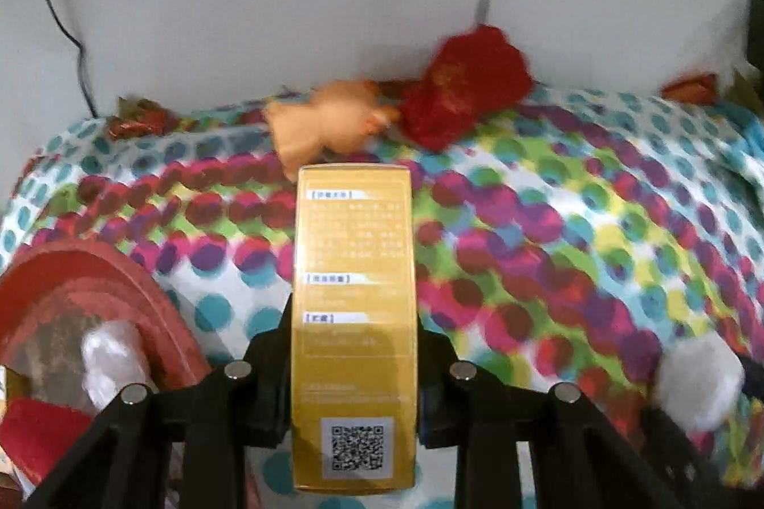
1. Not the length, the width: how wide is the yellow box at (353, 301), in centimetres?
2.9 centimetres
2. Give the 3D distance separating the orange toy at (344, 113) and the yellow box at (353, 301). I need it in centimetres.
14.5 centimetres
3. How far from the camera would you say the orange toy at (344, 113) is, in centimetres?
20.1 centimetres
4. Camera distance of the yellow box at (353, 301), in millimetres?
78 millimetres
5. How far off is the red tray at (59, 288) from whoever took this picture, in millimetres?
201 millimetres
